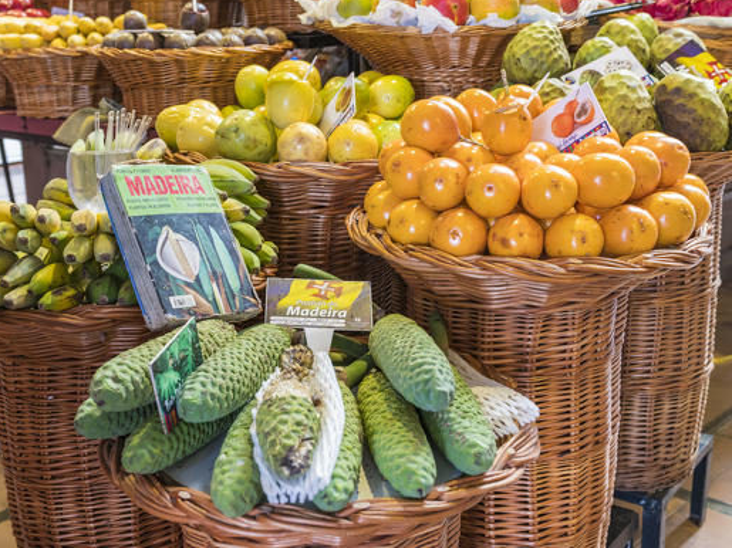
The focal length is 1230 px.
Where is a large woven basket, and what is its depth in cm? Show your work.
Location: (435, 54)
Opposite edges: (316, 26), (580, 26)
Apparent size = 580 - 316 = 264 px
Real size ~ 44.4 cm
Distance from the camera = focal length * real size / apparent size = 1230 * 44.4 / 264 = 206.9 cm
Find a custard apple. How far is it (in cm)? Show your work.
Location: (692, 111)
Opposite edges: (664, 77), (721, 149)
Apparent size = sqrt((721 - 664)**2 + (149 - 77)**2) = 92 px
Real size ~ 13.1 cm
Distance from the camera = focal length * real size / apparent size = 1230 * 13.1 / 92 = 175.1 cm
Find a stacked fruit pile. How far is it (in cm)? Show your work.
Location: (294, 412)
Opposite edges: (78, 409), (488, 420)
Apparent size = sqrt((488 - 78)**2 + (420 - 409)**2) = 410 px
Real size ~ 44.5 cm
Distance from the camera = focal length * real size / apparent size = 1230 * 44.5 / 410 = 133.5 cm
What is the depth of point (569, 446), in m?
1.624
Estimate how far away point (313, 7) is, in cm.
219.7
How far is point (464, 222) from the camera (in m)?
1.500
